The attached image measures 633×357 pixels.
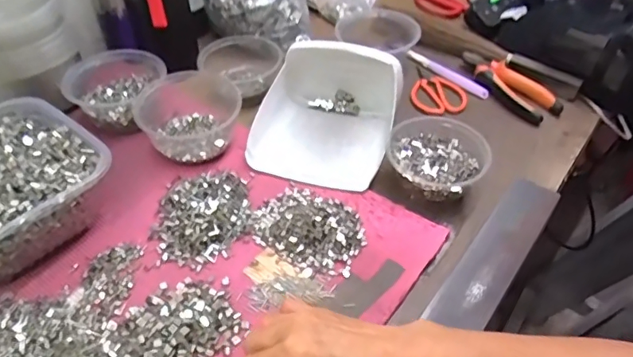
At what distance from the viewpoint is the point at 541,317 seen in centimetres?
114.9

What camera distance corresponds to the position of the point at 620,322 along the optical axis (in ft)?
1.981

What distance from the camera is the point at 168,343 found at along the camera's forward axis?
403 mm

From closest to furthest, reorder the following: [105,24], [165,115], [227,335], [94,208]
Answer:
[227,335]
[94,208]
[165,115]
[105,24]

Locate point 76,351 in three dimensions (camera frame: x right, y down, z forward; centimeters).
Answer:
(-19.2, 13.8, 40.4)

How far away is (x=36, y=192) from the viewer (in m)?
0.441

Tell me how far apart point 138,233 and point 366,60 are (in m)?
0.317

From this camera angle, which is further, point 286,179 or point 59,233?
point 286,179

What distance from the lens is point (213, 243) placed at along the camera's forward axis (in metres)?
0.480

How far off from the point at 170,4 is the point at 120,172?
0.242 m

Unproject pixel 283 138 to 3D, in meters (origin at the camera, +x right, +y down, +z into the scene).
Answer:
(-0.038, -0.047, 0.586)

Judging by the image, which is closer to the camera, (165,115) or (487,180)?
(487,180)

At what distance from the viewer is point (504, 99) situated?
65.9 centimetres

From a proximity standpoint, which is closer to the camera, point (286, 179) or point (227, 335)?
point (227, 335)

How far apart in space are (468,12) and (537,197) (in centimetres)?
36.4

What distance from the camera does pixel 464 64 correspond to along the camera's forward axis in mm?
712

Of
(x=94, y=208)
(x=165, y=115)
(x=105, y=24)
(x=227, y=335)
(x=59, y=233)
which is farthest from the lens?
(x=105, y=24)

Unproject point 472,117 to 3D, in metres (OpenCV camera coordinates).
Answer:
(0.198, -0.077, 0.638)

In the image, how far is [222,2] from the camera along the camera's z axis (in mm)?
693

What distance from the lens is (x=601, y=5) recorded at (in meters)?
0.715

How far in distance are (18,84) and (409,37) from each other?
51.5cm

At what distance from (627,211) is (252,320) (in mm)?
679

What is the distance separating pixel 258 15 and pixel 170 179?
0.280 meters
